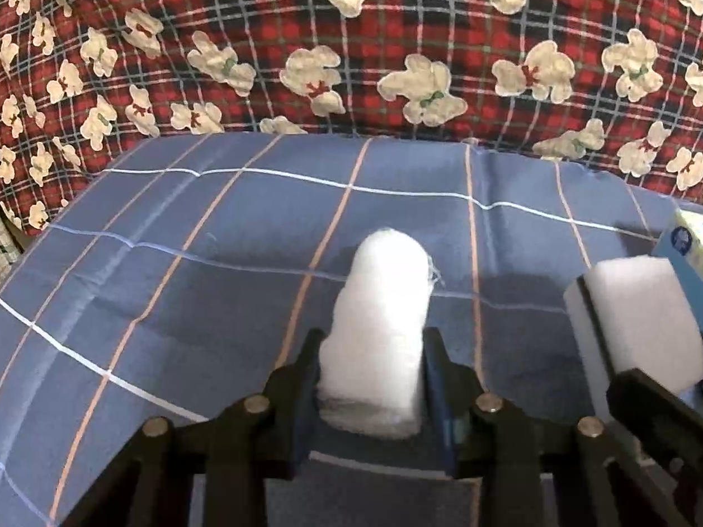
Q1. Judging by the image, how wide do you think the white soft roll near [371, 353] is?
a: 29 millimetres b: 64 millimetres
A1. a

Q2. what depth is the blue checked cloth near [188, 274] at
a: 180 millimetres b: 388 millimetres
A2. a

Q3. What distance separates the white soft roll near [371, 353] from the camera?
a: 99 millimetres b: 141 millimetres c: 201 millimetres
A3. a

